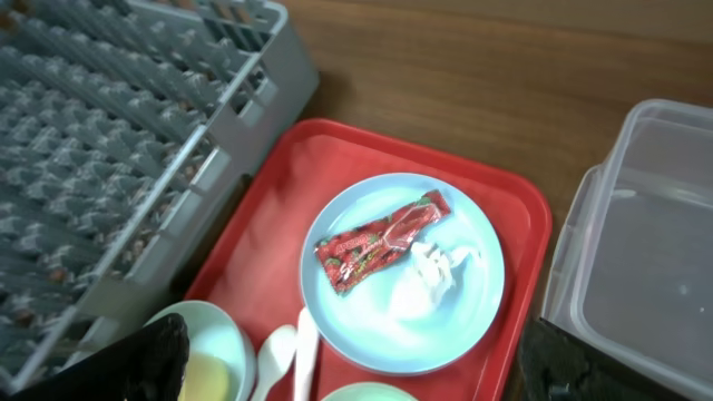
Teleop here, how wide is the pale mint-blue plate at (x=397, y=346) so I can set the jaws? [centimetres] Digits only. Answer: 18
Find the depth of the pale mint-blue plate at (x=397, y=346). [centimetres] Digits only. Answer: 32
